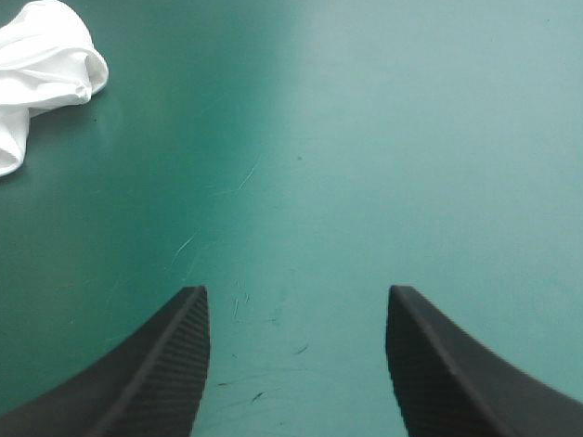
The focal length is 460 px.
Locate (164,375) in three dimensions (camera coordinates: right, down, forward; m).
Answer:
(-0.024, 0.029, 0.088)

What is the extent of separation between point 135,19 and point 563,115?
0.448 m

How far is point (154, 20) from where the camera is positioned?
50.9 centimetres

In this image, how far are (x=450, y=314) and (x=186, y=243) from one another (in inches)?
6.56

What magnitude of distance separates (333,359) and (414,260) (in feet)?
0.281

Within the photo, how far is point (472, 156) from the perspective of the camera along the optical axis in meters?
0.358

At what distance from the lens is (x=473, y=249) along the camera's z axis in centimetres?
29.8

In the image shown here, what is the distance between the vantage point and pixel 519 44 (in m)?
0.478

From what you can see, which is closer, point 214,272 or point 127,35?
point 214,272

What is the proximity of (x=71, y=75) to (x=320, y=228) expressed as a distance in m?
0.252

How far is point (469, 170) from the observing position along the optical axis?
0.348 meters

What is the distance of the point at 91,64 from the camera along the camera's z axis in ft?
1.280

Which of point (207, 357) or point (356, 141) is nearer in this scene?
point (207, 357)

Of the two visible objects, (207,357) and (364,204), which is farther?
(364,204)

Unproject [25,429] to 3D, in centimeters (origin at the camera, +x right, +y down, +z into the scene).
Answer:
(-3.5, 2.8, 6.3)

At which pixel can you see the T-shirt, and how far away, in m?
[40, 67], 0.372 m

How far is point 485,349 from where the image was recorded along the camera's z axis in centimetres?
8.9

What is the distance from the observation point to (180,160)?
35.3 cm
